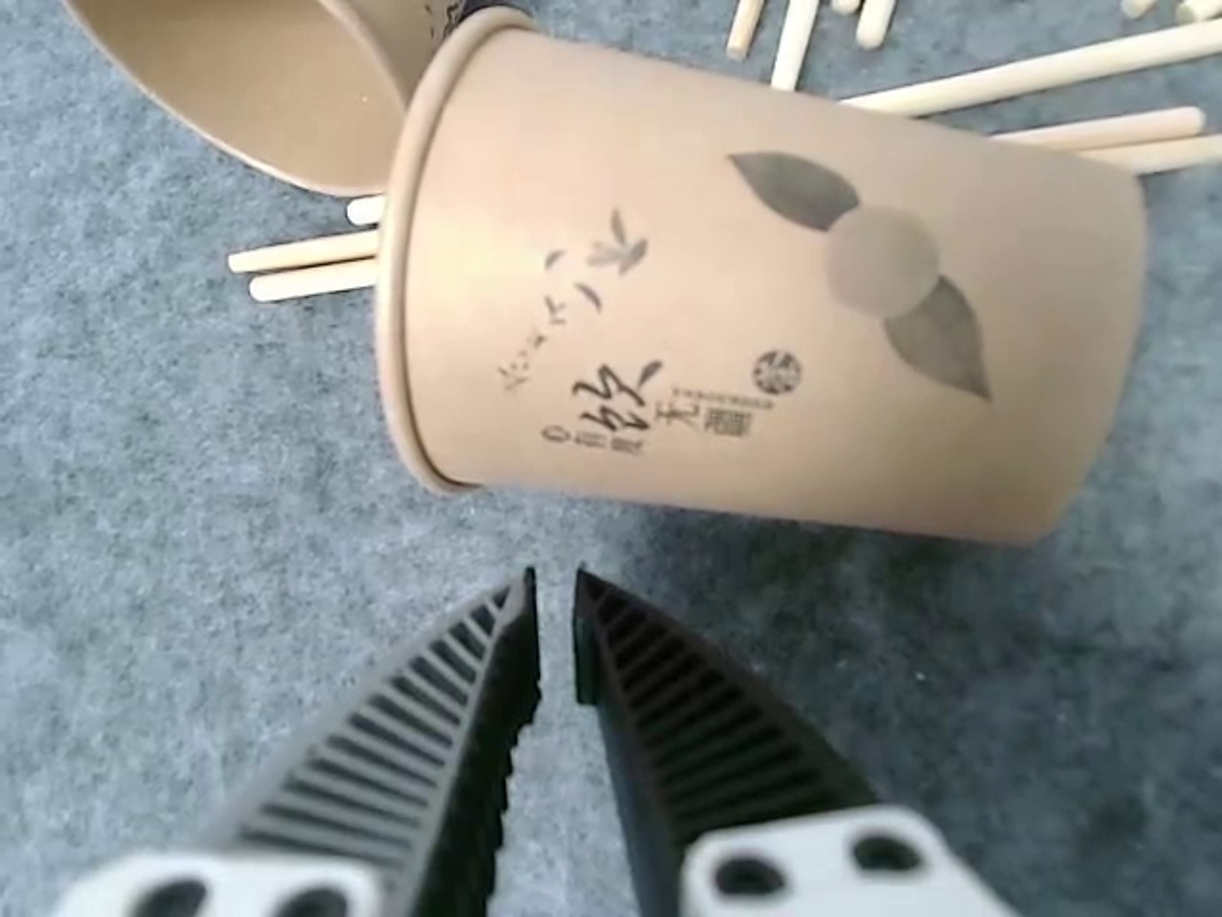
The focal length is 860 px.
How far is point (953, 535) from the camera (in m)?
0.107
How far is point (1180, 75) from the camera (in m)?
0.148
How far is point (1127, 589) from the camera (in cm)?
13.0
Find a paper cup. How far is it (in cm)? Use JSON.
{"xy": [762, 344], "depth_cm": 9.2}
